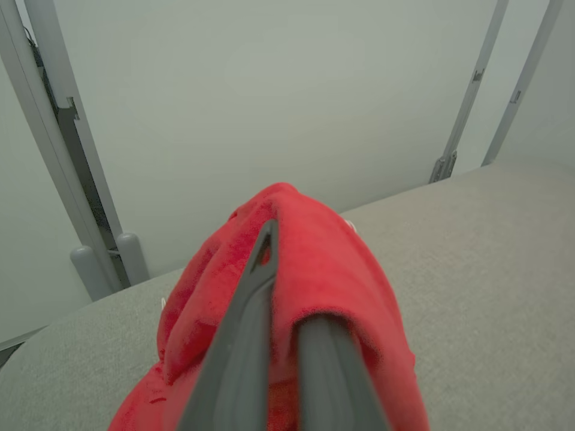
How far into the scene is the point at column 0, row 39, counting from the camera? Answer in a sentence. Its depth is about 327 mm.
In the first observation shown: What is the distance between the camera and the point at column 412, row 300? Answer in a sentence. I'd estimate 328 mm.
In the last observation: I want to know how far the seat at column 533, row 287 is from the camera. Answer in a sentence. That's 342 mm.
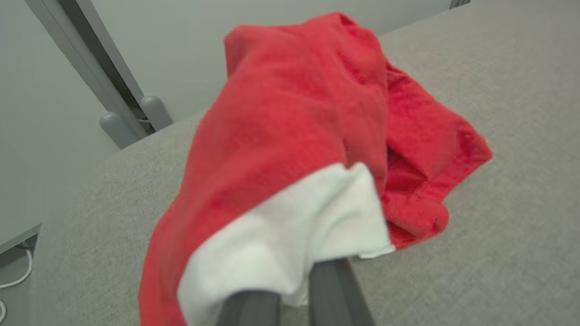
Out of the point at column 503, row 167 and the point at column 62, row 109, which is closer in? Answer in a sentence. The closer one is the point at column 503, row 167.
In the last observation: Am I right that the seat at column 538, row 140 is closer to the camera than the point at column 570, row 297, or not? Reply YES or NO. NO.
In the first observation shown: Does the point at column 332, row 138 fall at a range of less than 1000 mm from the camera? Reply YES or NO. YES.
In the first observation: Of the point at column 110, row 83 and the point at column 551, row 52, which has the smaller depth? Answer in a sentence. The point at column 110, row 83 sits closer.
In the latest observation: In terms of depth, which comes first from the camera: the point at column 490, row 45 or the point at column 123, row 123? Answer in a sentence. The closer one is the point at column 490, row 45.
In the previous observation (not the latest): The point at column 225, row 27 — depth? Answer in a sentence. It's about 446 mm away.
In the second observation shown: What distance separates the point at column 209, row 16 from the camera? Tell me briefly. 457 mm, roughly.
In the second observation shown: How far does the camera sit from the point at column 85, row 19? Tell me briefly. 363 mm from the camera.
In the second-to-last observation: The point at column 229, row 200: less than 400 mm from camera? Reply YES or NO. NO.
